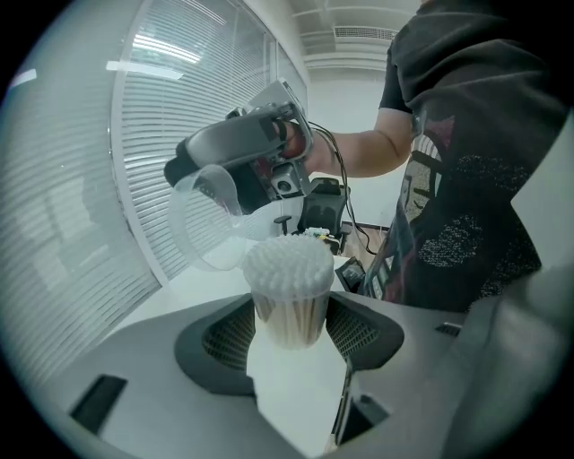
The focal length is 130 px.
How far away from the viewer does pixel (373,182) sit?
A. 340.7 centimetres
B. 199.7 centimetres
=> B
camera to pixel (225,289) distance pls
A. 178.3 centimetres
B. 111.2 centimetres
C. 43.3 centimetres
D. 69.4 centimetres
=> C
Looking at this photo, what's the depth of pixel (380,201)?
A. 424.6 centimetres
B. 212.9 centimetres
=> B
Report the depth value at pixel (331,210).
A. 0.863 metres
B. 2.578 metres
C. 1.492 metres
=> C
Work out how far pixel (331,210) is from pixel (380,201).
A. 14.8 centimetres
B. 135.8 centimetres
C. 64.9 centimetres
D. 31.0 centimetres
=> B
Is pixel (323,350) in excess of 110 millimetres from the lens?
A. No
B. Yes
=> B
